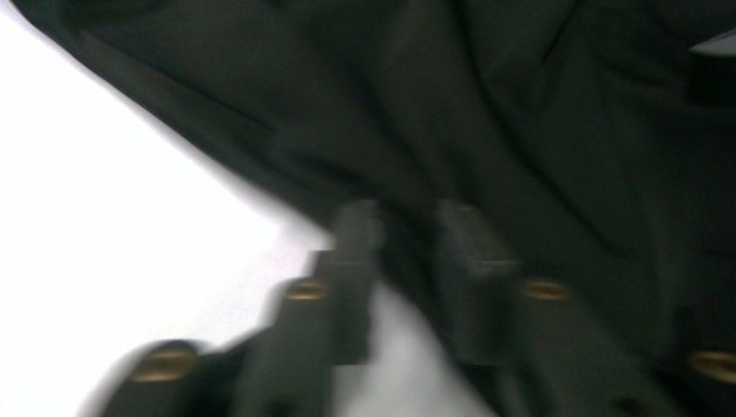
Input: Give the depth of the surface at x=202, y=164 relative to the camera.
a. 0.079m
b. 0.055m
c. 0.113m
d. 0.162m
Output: c. 0.113m
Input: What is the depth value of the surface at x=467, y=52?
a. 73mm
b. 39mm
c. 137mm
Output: c. 137mm
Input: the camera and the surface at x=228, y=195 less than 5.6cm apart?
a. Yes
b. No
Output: b. No
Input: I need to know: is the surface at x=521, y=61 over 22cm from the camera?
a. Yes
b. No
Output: b. No
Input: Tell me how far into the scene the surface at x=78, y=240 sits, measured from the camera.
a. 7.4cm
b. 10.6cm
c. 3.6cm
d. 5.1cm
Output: b. 10.6cm
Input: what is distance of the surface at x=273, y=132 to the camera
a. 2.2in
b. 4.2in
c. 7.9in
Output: b. 4.2in
